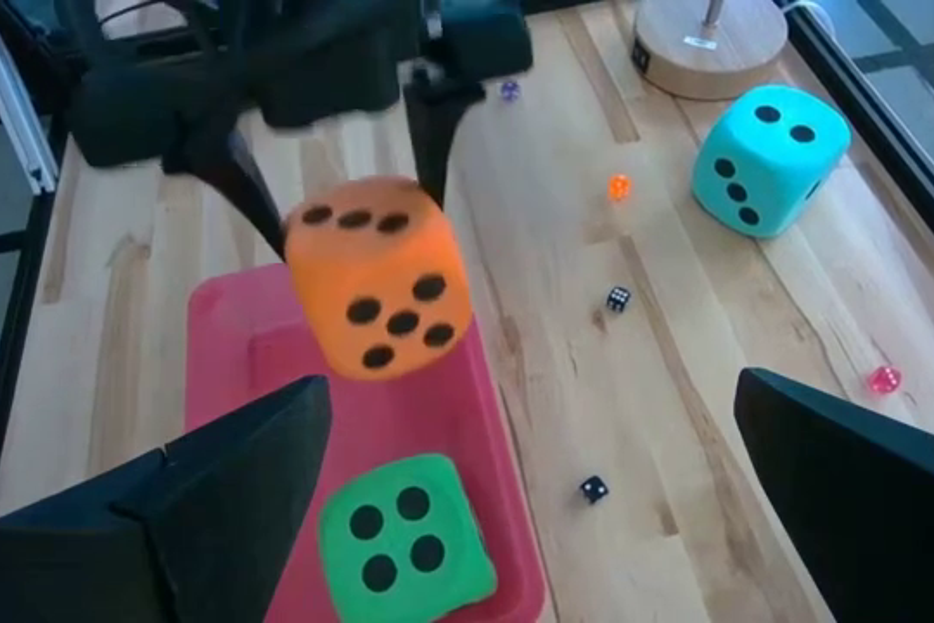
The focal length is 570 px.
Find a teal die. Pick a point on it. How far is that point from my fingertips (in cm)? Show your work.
Where the fingertips would meet: at (547, 406), depth ~ 10.9 cm
Teal die: at (779, 139), depth ~ 39.3 cm
Forward = object depth - fingertip depth = 39.3 - 10.9 = 28.4 cm
Right of the fingertips ~ 19.1 cm
Down from the fingertips ~ -13.8 cm
Distance = sqrt(forward**2 + right**2 + down**2) = sqrt(28.4**2 + 19.1**2 + (-13.8)**2) = 36.9 cm
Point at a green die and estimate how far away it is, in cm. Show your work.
Position in the image: (410, 570)
Edge pixels: (326, 573), (473, 518)
Size in the image = sqrt((473 - 326)**2 + (573 - 518)**2) = 157 px
True size ~ 7.8 cm
Distance from the camera = focal length * true size / size in the image = 570 * 7.8 / 157 = 28.3 cm
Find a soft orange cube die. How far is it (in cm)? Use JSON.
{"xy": [371, 248], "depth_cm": 25.8}
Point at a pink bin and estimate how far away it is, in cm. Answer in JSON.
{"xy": [429, 412], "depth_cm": 39.9}
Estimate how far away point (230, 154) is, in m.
0.233
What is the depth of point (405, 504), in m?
0.293
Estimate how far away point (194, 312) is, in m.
0.376
